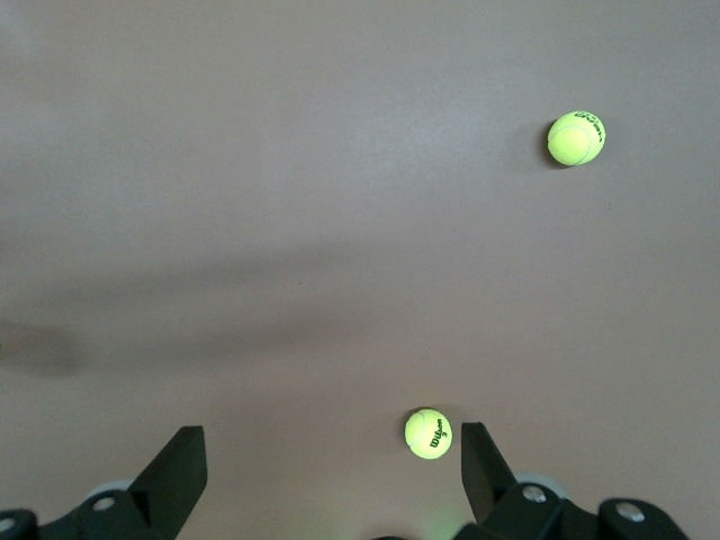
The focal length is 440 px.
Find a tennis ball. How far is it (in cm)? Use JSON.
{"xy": [576, 137], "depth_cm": 53.5}
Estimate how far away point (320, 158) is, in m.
0.59
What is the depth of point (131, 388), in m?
0.66
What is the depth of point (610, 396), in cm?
66.3
